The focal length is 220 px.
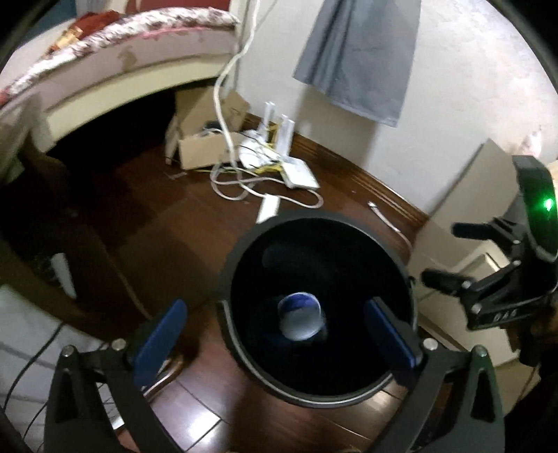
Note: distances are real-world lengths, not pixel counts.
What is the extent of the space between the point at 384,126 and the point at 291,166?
1.124 ft

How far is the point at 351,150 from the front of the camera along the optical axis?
672 millimetres

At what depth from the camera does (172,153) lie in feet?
2.04

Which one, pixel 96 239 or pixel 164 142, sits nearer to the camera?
pixel 96 239

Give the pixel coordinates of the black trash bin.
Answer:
(316, 394)

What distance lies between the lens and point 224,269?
228mm

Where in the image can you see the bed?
[140,59]

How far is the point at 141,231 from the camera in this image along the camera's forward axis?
0.49m

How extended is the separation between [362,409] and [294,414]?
0.16 metres

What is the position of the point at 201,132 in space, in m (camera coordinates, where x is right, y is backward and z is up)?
(-0.287, -0.756, 0.425)

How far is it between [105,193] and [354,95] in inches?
30.82

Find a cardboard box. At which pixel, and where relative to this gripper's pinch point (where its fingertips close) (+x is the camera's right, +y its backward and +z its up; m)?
(202, 153), offset (-0.224, -0.497, 0.306)

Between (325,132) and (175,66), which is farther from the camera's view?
(325,132)

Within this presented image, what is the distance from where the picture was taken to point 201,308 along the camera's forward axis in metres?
0.42

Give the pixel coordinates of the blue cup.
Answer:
(300, 321)

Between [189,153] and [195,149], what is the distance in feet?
0.08

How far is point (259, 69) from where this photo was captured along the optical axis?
651 mm

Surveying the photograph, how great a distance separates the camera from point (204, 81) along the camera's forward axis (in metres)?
0.66

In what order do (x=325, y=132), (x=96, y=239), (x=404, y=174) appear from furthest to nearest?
1. (x=325, y=132)
2. (x=404, y=174)
3. (x=96, y=239)

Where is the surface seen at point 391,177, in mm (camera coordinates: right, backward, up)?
(411, -634, 206)

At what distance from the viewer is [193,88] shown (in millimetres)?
656
